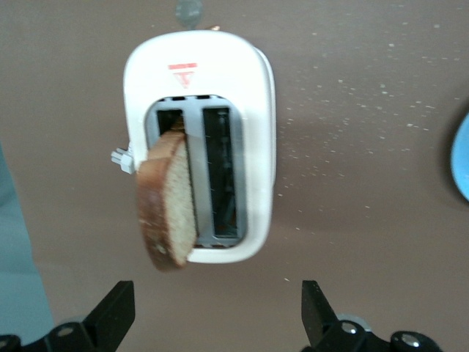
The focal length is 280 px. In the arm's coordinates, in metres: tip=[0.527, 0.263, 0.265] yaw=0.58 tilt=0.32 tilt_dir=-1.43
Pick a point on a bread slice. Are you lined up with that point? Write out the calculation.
Bread slice: pixel (166, 216)
Where the gripper would land: (241, 201)
Gap right in the image: about -0.045 m
Gap up in the image: about 0.020 m (measured parallel to the ground, though from here the point appears below the landing spot)
Image right, in the arm's axes = (cos(yaw), sin(yaw)) = (cos(0.58), sin(0.58)) = (0.836, 0.548)
Image up, in the arm's axes = (-sin(yaw), cos(yaw)) = (-0.548, 0.836)
Move = gap right * image right + gap up * image up = -0.045 * (0.836, 0.548) + 0.020 * (-0.548, 0.836) = (-0.049, -0.008) m
New position = tip + move = (0.527, 0.263) + (-0.049, -0.008) = (0.478, 0.255) m
Length of the move = sqrt((-0.049)^2 + (-0.008)^2) = 0.050 m
Lined up (within 0.02 m)? 0.050 >= 0.02, so no
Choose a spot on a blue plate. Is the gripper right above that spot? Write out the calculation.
Blue plate: pixel (456, 166)
Where the gripper would land: (241, 201)
Gap right in the image: about 0.265 m
Gap up in the image: about -0.008 m (measured parallel to the ground, though from here the point appears above the landing spot)
Image right, in the arm's axes = (cos(yaw), sin(yaw)) = (cos(0.58), sin(0.58)) = (0.836, 0.548)
Image up, in the arm's axes = (-sin(yaw), cos(yaw)) = (-0.548, 0.836)
Move = gap right * image right + gap up * image up = 0.265 * (0.836, 0.548) + (-0.008) * (-0.548, 0.836) = (0.226, 0.139) m
New position = tip + move = (0.527, 0.263) + (0.226, 0.139) = (0.753, 0.402) m
Length of the move = sqrt(0.226^2 + 0.139^2) = 0.265 m
Lined up (within 0.02 m)? 0.265 >= 0.02, so no
